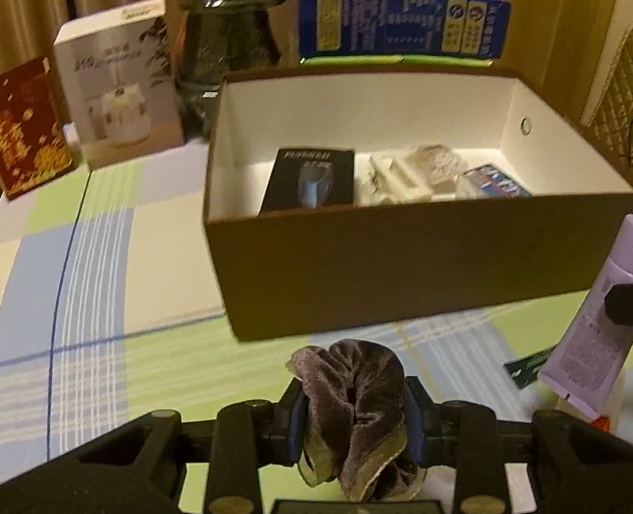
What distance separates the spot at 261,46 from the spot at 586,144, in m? They're about 0.379 m apart.
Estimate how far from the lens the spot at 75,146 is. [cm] Estimated at 54.5 cm.
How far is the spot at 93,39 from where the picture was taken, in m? Looks like 0.390 m.
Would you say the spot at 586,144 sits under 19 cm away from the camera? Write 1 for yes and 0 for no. 0
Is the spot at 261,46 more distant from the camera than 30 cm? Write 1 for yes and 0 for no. 1
